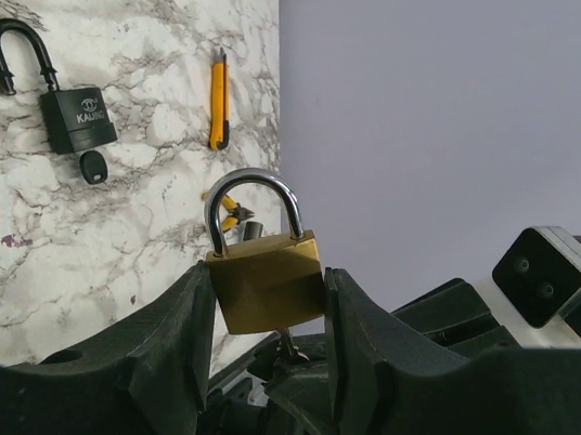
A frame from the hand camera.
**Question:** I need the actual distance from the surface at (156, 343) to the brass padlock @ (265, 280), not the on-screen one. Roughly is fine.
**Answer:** About 6 centimeters

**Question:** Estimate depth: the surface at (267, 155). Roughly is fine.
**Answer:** About 80 centimeters

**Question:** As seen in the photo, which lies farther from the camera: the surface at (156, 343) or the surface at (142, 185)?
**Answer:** The surface at (142, 185)

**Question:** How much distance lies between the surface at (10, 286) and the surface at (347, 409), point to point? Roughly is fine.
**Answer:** About 30 centimeters

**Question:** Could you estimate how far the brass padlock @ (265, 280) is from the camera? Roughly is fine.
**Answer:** About 14 centimeters

